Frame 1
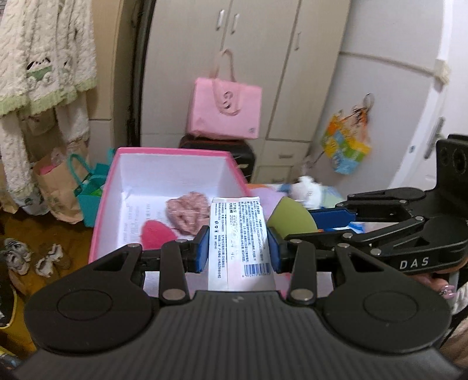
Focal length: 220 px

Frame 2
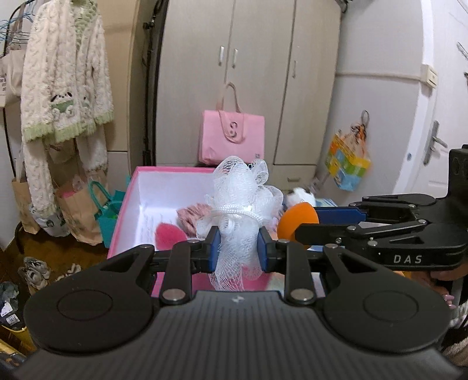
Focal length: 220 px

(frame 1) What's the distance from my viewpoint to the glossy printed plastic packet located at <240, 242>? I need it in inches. Approx. 5.6 inches
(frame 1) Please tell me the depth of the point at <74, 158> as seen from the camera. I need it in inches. Approx. 31.7 inches
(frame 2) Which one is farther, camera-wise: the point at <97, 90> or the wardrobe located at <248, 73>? The wardrobe located at <248, 73>
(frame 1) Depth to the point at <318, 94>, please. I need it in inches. Approx. 46.1 inches
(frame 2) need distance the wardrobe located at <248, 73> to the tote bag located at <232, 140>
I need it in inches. Approx. 14.8 inches
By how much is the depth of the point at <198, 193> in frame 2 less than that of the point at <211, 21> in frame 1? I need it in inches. 11.3 inches
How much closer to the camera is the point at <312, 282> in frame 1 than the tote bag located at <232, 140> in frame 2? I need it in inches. 39.2 inches
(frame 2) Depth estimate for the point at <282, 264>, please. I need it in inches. Approx. 4.1 inches
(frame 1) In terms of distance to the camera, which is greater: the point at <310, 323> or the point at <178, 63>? The point at <178, 63>
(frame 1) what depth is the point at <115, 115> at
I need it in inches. Approx. 39.9 inches
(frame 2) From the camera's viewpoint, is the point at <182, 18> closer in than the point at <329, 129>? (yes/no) Yes
